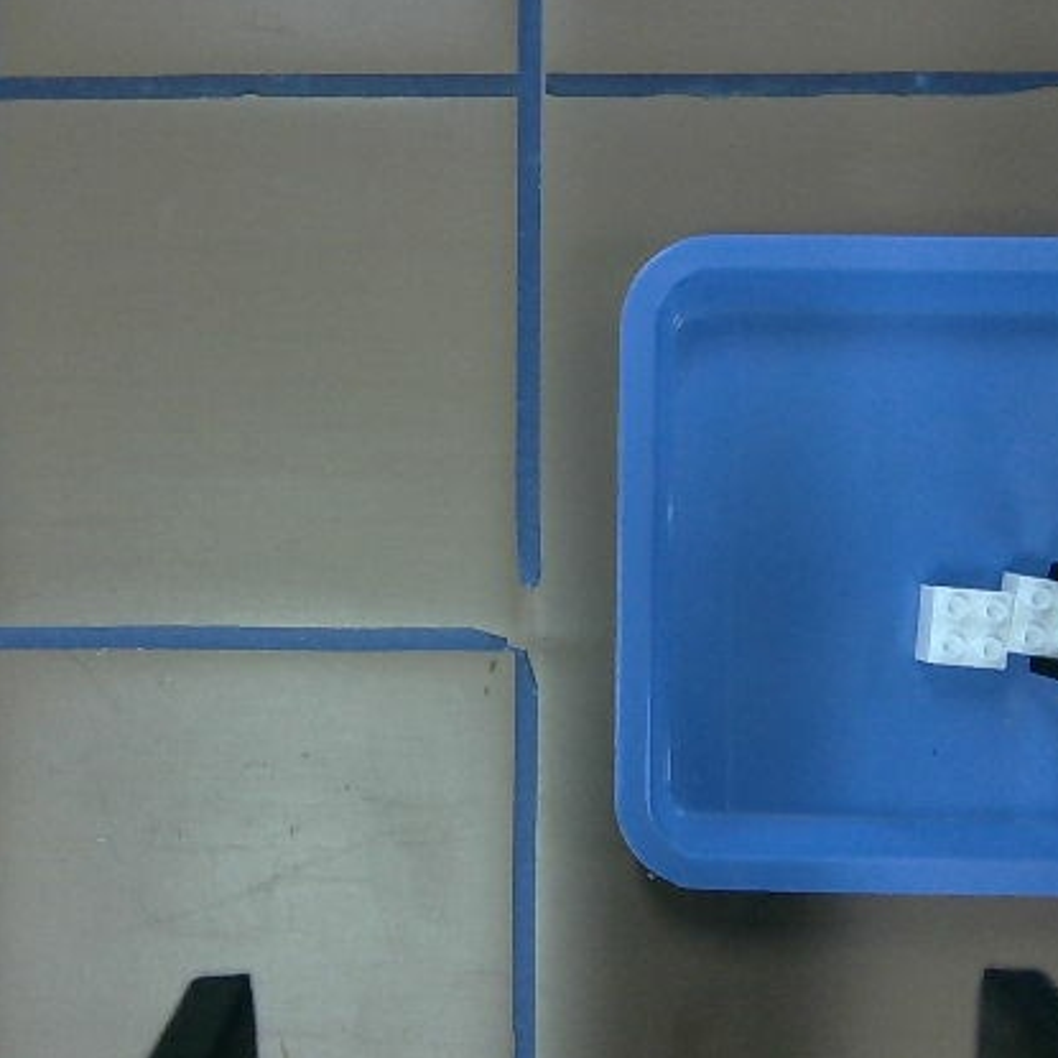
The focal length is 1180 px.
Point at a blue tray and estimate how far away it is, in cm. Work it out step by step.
Position in the image: (868, 416)
Endpoints: (974, 893), (981, 240)
Apparent size = sqrt((981 - 974)^2 + (893 - 240)^2) = 653 px
True size: about 26.2 cm
Depth = focal length * true size / apparent size = 1180 * 26.2 / 653 = 47.3 cm
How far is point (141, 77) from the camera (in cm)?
51.4
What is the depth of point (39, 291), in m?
0.517
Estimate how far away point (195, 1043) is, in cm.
12.5
